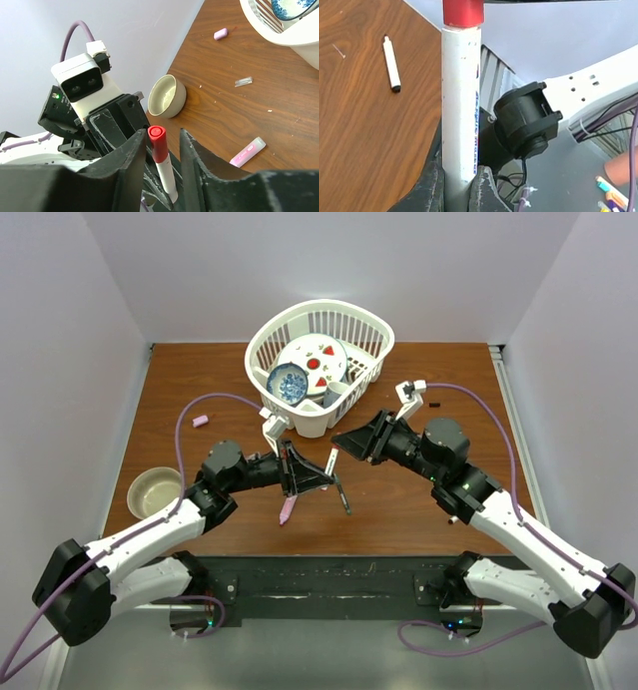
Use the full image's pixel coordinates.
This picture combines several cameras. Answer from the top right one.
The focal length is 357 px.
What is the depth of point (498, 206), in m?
0.097
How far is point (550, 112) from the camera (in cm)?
45.9
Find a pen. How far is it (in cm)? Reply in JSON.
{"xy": [461, 120], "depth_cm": 11.7}
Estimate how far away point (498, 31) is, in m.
0.751
